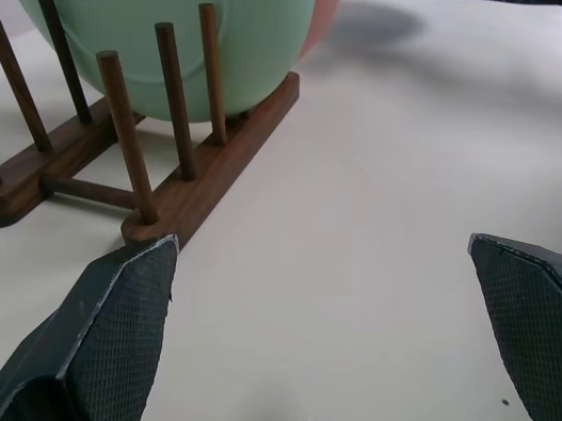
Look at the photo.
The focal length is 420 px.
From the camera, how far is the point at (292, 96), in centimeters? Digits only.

32.9

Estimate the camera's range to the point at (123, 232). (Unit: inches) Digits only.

8.0

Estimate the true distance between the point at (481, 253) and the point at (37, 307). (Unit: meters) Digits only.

0.178

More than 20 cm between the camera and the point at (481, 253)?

nope

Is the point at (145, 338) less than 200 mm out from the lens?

yep

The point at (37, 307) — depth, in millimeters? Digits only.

182

